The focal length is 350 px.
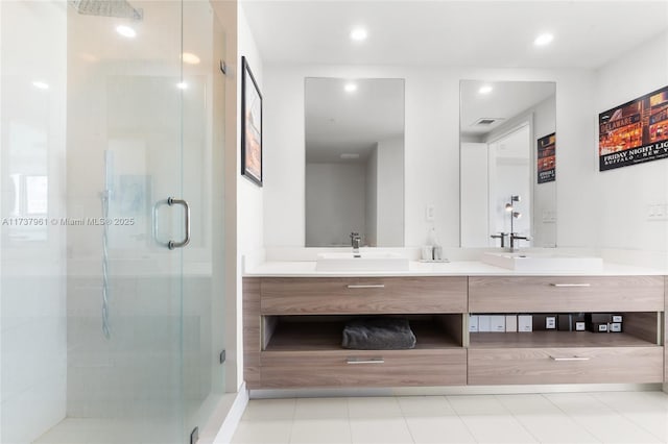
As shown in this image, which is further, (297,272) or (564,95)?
(564,95)

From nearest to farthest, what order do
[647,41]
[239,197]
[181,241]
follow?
[181,241], [239,197], [647,41]

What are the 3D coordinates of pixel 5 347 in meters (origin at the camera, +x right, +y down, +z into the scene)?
(-0.83, 0.32, 0.89)

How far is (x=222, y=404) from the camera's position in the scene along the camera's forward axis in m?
1.73

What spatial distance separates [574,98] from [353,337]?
2378 mm

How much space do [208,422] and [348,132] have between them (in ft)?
6.28

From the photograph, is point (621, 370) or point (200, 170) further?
point (621, 370)

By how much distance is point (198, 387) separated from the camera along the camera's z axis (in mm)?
1549

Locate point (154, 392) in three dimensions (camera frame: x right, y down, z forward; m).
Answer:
(-0.63, 0.60, 1.25)

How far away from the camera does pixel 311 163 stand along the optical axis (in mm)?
2529

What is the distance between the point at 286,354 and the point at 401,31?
201cm

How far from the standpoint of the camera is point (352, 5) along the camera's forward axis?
1897 millimetres

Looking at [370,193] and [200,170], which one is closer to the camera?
[200,170]

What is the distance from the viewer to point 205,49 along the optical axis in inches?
64.1

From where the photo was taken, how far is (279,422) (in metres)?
1.80

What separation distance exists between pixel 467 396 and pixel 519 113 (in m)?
1.98

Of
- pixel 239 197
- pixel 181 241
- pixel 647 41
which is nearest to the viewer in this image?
pixel 181 241

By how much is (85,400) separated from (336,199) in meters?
1.80

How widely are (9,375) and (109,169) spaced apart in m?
0.62

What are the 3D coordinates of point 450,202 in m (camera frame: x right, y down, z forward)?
(0.86, -0.14, 2.60)

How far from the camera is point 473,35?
2.18 meters

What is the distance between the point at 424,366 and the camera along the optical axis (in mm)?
1959

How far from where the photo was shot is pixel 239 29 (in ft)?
6.05
